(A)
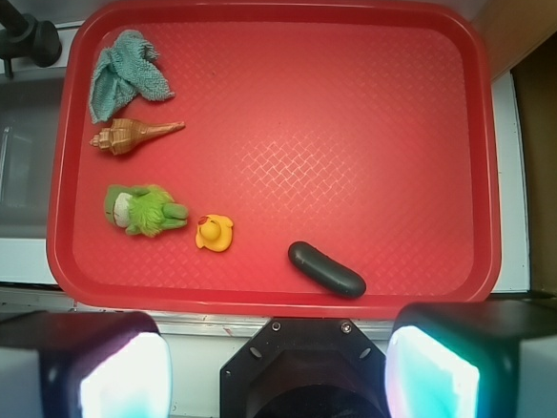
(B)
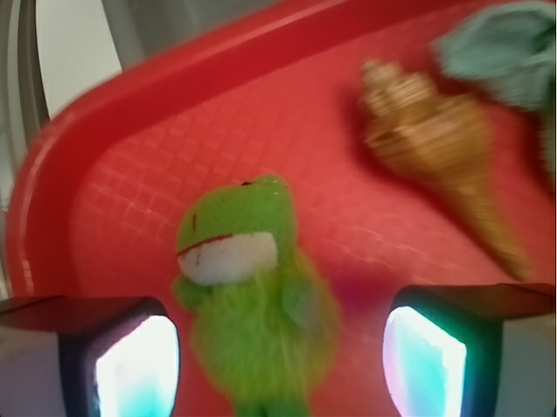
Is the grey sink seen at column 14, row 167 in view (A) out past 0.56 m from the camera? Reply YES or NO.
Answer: NO
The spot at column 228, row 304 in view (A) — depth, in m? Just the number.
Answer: 0.265
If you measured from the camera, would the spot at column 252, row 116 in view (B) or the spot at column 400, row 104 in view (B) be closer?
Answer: spot at column 400, row 104 in view (B)
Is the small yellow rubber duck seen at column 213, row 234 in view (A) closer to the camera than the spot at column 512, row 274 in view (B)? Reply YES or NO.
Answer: NO
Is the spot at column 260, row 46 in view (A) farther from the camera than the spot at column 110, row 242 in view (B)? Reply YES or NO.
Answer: YES
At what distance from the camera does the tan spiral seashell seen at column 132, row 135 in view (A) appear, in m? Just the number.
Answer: 0.279
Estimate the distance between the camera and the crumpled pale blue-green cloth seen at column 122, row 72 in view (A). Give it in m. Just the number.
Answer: 0.284
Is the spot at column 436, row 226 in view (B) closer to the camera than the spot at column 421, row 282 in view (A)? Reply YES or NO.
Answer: YES
